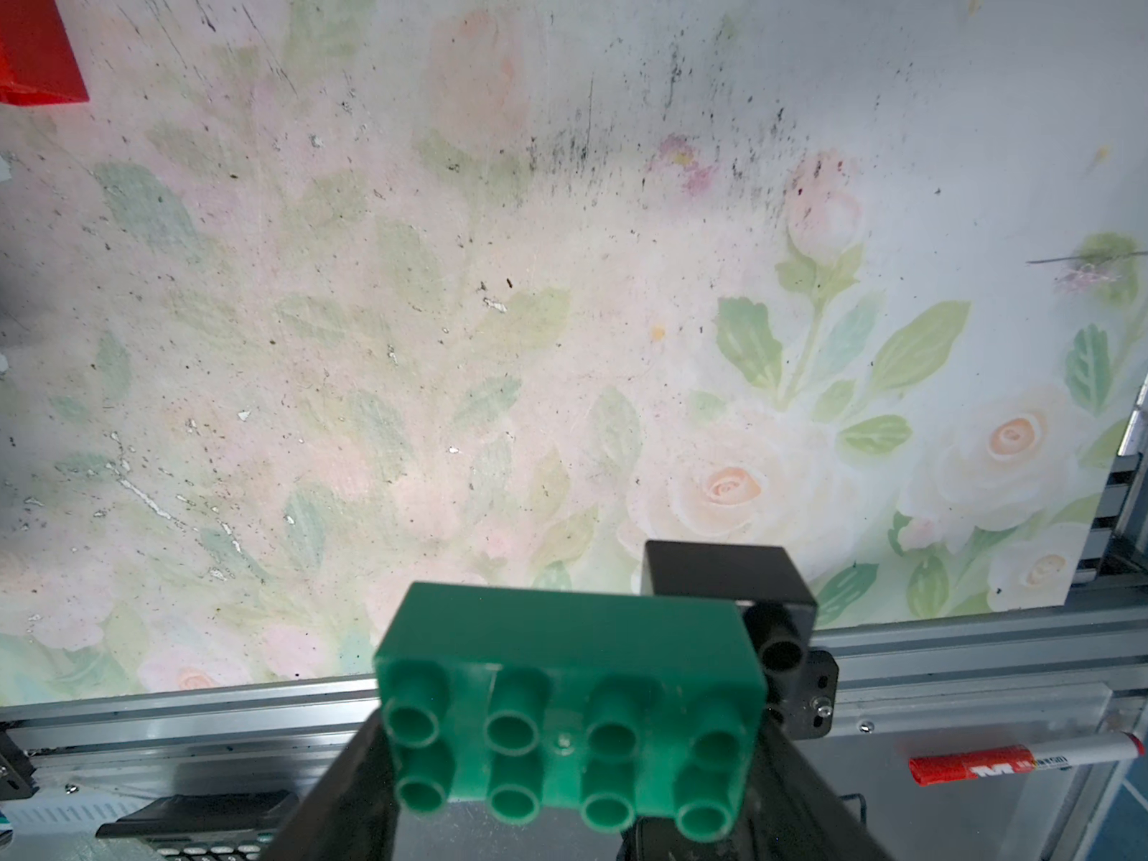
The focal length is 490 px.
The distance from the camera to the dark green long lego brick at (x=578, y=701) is 8 cm.
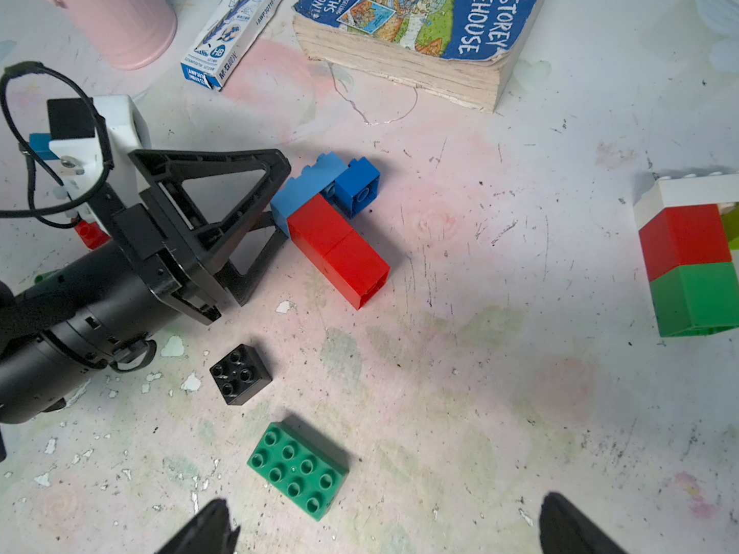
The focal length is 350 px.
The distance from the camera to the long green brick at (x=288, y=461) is 24 cm.
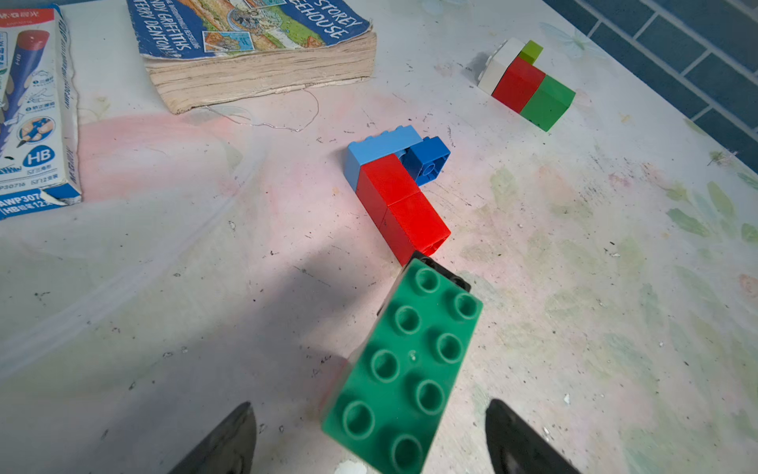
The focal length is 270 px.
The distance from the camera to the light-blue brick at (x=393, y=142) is 21 cm.
